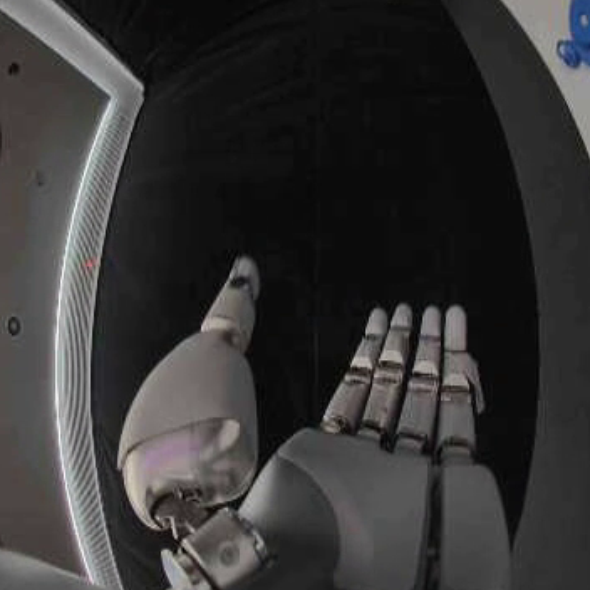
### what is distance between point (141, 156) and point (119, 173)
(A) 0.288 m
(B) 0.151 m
A

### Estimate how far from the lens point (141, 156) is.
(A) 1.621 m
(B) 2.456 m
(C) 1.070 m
C

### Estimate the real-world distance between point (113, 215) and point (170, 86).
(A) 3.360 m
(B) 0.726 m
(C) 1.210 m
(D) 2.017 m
B

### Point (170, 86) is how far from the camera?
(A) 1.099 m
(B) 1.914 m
A

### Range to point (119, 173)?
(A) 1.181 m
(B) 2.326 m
A

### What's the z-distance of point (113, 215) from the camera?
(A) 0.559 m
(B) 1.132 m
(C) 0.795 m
B

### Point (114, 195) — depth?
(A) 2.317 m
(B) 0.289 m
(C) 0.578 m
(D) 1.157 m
D

